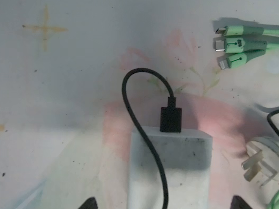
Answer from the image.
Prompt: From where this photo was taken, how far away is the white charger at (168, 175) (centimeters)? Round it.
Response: 12 cm

